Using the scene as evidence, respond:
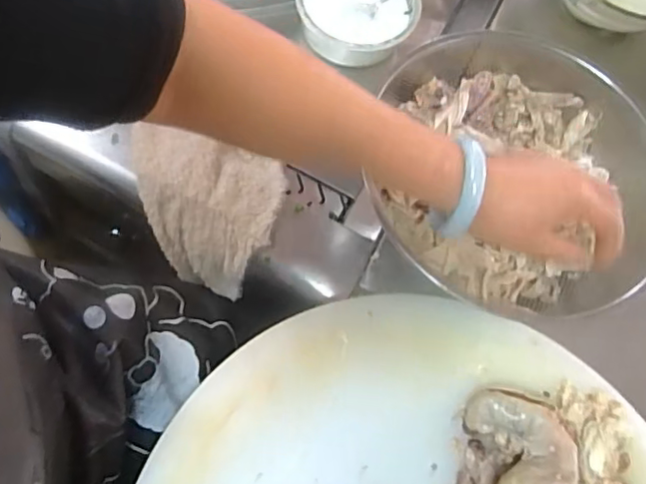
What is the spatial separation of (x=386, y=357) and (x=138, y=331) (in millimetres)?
211

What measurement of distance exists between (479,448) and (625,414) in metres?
0.110

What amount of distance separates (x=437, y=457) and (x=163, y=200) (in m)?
0.319

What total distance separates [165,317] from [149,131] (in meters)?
0.188

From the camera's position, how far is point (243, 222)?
54.6 cm

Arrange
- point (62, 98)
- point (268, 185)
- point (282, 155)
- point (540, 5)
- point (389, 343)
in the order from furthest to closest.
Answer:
point (540, 5) > point (268, 185) > point (389, 343) > point (282, 155) > point (62, 98)

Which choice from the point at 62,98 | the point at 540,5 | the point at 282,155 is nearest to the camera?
the point at 62,98

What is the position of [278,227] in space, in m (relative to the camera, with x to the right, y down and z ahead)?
(-0.048, -0.017, 0.578)

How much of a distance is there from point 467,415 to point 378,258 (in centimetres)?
15.6

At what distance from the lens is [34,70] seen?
25.7 centimetres

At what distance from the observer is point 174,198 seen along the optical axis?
533mm

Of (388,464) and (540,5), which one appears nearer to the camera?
(388,464)

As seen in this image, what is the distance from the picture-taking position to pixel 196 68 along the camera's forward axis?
0.319 m

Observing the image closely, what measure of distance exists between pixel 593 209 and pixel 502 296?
0.429 ft

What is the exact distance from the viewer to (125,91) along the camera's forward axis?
0.286 meters

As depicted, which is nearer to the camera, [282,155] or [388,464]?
[282,155]

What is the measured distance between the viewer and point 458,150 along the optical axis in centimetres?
39.2

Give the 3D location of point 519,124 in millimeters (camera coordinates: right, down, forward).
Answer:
(183, -113, 550)

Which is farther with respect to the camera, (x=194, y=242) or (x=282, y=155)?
(x=194, y=242)

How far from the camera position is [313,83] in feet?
1.105

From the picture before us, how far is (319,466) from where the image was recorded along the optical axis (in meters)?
0.464

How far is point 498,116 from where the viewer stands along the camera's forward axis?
0.565m

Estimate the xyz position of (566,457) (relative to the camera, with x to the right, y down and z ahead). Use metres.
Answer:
(0.166, 0.146, 0.439)
